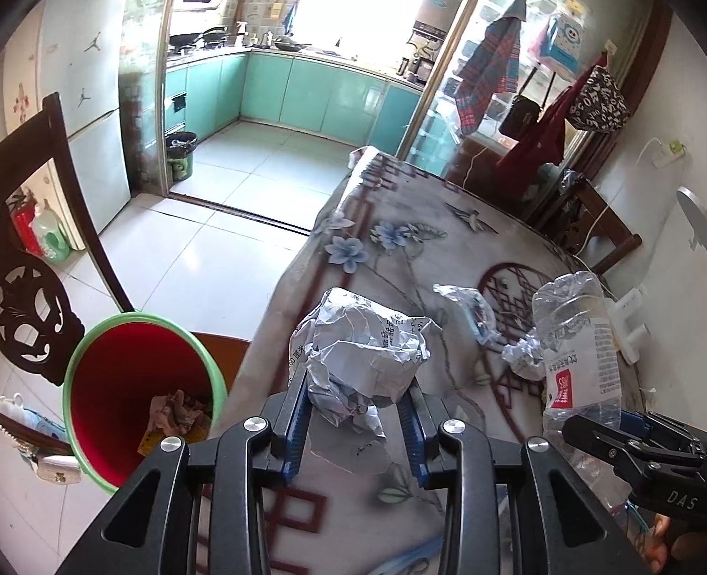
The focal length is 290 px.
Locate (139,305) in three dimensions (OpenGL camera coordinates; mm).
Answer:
(-901, -69, -958)

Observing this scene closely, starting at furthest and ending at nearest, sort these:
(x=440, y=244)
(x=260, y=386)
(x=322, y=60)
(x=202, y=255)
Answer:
(x=322, y=60)
(x=202, y=255)
(x=440, y=244)
(x=260, y=386)

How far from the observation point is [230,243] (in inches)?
51.67

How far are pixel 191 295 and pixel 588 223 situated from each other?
63.95 inches

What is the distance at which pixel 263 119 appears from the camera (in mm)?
2302

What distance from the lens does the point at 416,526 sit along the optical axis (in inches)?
7.32

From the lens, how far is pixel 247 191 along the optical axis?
63.16 inches

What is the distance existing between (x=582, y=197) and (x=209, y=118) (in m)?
2.51

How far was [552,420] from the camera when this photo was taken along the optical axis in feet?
0.43

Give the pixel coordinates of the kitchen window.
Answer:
(350, 16)

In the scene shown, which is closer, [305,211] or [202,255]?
[202,255]

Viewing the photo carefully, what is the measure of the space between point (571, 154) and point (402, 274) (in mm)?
1136

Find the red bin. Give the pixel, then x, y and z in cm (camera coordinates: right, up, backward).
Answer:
[142, 392], at (-35.5, -17.3, -35.8)

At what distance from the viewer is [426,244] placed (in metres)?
0.44

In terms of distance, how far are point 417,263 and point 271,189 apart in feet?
4.97

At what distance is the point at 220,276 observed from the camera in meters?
1.18

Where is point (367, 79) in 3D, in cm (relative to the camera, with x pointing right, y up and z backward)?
(12.0, 171.8, -190.4)

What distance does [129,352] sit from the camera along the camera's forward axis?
317 mm

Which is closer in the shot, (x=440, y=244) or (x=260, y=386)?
(x=260, y=386)

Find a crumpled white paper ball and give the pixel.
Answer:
[363,354]
